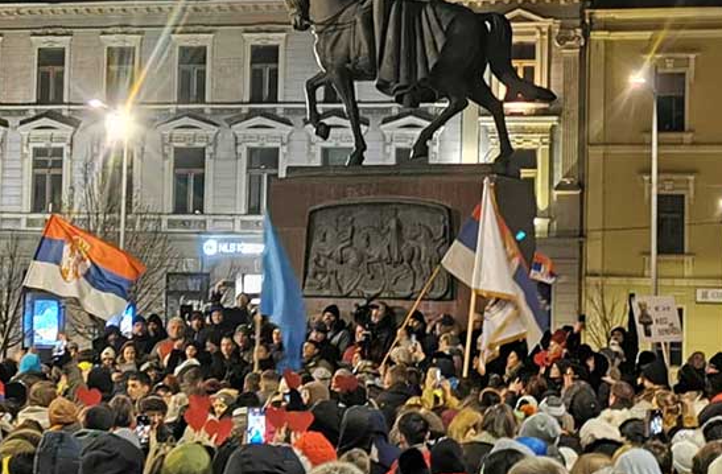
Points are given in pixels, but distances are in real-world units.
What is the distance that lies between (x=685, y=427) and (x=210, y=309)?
36.8 feet

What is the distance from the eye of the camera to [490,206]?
18.1m

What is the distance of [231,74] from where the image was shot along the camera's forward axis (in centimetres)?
5683

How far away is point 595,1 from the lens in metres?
55.3

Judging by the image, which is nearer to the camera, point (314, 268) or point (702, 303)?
point (314, 268)

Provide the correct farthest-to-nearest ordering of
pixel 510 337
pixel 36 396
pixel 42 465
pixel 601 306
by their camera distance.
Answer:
pixel 601 306 > pixel 510 337 > pixel 36 396 > pixel 42 465

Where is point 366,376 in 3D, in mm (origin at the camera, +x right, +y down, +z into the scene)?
(54, 1427, 16793)

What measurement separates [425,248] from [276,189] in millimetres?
2294

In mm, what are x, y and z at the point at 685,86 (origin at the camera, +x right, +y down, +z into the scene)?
(10582, -4905, 54301)

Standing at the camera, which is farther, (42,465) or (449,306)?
(449,306)

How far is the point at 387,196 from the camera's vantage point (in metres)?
22.2

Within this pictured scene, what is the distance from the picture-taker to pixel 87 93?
5786 cm

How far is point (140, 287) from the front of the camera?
177 ft

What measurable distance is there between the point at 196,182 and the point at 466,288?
36.7 m

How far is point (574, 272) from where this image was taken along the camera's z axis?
5293 centimetres

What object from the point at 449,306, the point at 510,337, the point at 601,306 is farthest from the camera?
the point at 601,306

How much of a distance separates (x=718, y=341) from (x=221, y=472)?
46044 millimetres

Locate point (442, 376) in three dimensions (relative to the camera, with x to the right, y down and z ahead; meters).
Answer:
(0.85, 1.45, 17.06)

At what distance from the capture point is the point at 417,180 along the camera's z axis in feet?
72.3

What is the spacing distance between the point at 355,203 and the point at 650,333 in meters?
4.59

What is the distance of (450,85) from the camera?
22052 millimetres

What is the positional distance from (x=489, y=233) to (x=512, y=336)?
1166 millimetres

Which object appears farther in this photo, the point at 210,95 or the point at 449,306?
the point at 210,95
